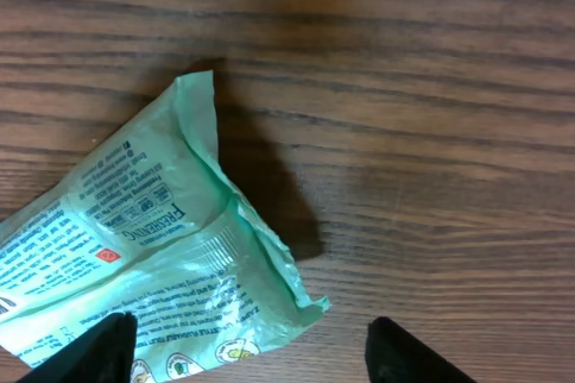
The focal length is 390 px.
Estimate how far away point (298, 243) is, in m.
0.127
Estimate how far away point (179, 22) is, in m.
0.094
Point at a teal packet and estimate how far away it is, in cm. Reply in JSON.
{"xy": [144, 240], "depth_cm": 11.0}
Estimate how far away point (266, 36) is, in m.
0.095
